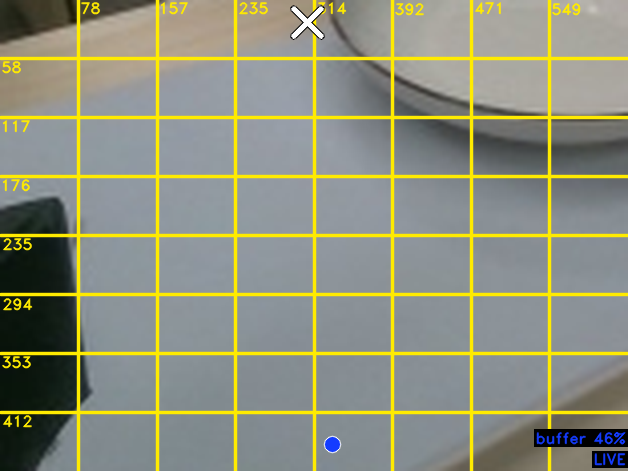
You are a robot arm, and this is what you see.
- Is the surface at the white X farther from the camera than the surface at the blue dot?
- yes
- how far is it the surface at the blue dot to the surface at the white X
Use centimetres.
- Best guess: 27.0 cm.
